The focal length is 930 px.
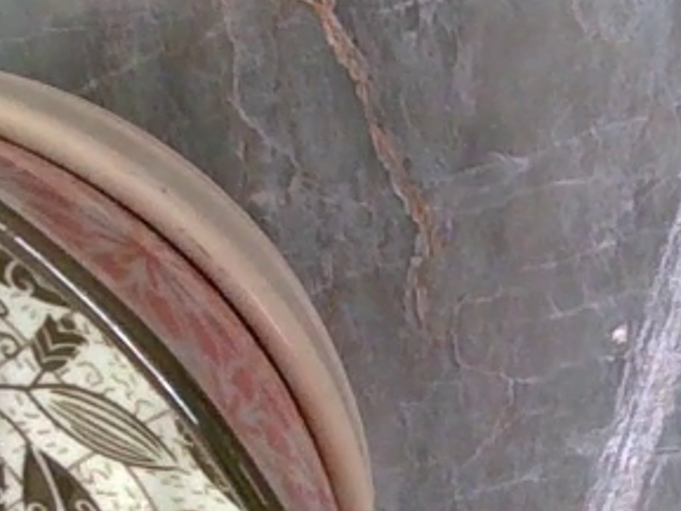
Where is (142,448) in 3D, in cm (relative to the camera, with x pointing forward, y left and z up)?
(11.9, 2.5, -2.5)

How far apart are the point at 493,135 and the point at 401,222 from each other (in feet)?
0.067

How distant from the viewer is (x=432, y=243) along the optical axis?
0.506 feet

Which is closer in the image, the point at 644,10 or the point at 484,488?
the point at 644,10

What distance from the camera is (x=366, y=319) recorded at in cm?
15.8

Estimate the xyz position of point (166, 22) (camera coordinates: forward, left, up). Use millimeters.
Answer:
(145, 27, 37)

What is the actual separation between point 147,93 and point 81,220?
7.2 centimetres

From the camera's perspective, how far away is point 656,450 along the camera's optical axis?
0.537 ft

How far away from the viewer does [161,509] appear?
0.392ft

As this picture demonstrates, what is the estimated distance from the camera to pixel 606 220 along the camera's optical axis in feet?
0.501

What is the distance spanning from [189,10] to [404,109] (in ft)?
0.121

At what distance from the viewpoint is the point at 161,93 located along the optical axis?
148 mm

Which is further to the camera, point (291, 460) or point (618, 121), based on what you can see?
point (618, 121)

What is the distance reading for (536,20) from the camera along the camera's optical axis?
0.144m

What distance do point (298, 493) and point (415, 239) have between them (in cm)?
8.2

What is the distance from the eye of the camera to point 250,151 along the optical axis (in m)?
0.151

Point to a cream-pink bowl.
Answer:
(236,224)
